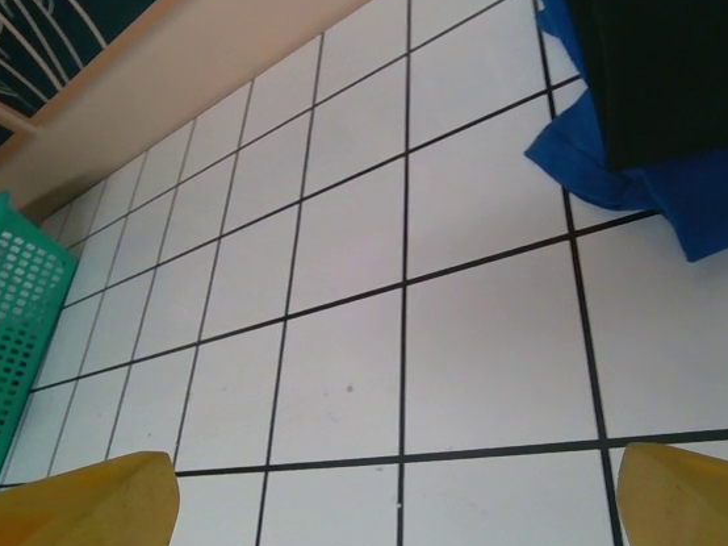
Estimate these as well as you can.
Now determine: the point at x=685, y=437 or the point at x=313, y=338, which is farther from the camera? The point at x=313, y=338.
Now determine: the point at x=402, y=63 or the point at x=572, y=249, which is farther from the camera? The point at x=402, y=63.
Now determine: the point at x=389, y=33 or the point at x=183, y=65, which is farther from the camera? The point at x=183, y=65.
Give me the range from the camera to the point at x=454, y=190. Approx. 314 mm.
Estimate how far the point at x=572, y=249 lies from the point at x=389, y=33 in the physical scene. Approx. 270 mm.
